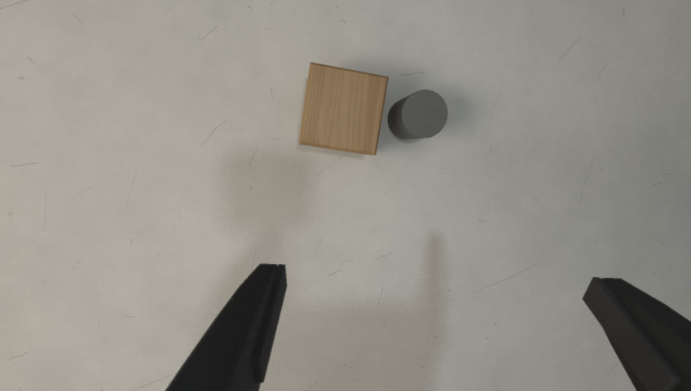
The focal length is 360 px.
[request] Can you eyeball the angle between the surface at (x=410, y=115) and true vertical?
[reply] 90 degrees.
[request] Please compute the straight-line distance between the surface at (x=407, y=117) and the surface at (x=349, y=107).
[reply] 41 mm.
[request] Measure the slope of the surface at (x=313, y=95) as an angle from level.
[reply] 0 degrees.
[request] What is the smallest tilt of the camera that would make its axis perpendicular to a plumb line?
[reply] 80 degrees.
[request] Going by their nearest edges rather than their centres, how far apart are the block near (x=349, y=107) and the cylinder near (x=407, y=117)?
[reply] 14 mm.
